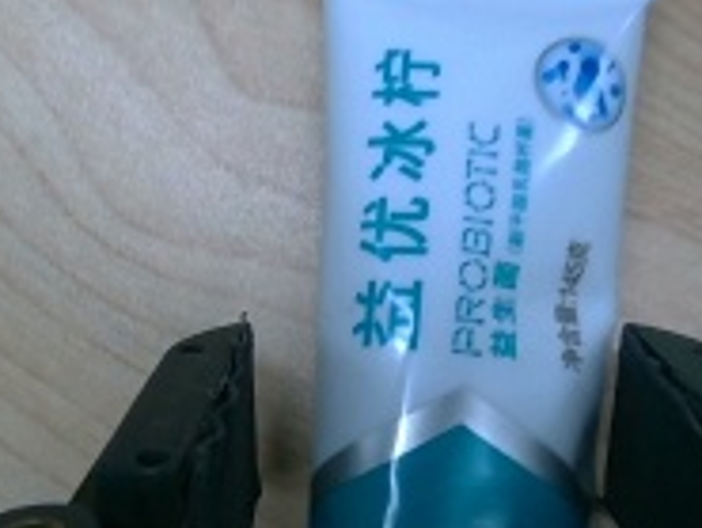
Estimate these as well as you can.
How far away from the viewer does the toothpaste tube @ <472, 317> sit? Its depth is about 9.6 cm.
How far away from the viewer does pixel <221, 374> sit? Its depth is about 8.3 cm.
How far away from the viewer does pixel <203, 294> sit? Its depth is about 11.5 cm.
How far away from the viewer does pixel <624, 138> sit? Its depth is about 10.7 cm.
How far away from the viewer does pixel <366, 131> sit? Its depth is about 10.2 cm.
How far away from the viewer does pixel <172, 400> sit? Its depth is about 7.7 cm.
